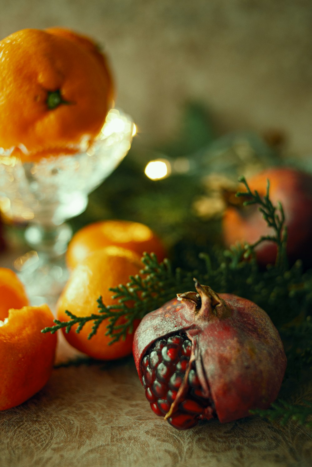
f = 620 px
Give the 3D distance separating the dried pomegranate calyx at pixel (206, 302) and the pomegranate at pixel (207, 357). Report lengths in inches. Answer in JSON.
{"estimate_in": 1.1}
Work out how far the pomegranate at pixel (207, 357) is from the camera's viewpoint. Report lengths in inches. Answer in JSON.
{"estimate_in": 11.6}
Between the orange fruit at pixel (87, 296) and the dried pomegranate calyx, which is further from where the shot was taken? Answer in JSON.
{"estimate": "orange fruit"}
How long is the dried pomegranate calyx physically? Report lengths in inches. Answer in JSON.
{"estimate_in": 1.0}
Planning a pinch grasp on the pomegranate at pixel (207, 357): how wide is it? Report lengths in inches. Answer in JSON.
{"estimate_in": 2.9}
